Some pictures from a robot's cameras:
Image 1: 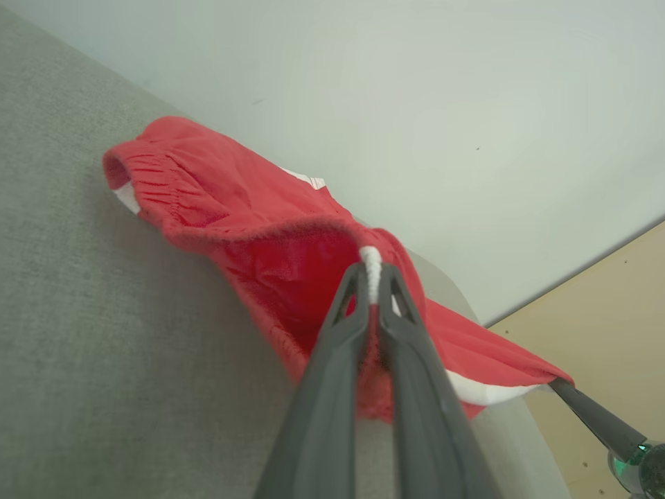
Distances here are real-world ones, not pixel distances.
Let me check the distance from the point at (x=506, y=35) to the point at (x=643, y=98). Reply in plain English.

I get 411 mm.

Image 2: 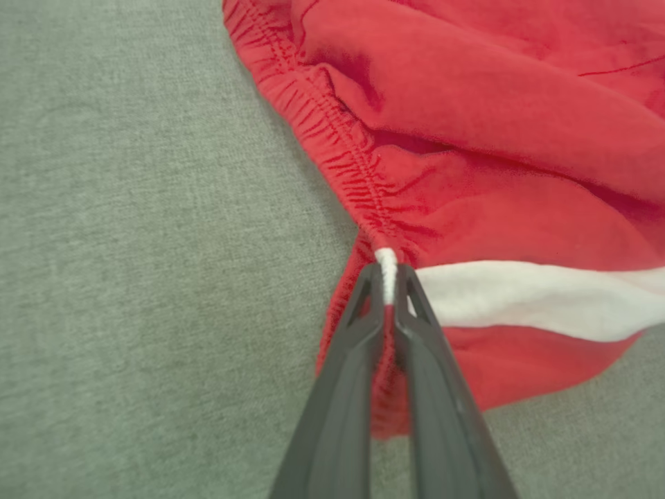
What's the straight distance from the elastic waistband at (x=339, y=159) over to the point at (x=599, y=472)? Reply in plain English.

It's about 152 mm.

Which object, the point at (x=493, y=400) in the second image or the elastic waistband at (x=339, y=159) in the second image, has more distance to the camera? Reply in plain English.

The elastic waistband at (x=339, y=159) in the second image, I'd say.

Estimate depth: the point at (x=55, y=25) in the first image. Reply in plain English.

376 mm, roughly.

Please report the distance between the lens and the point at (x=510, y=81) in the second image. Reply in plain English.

Approximately 110 mm.

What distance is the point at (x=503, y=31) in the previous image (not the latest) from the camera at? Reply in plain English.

Around 517 mm.

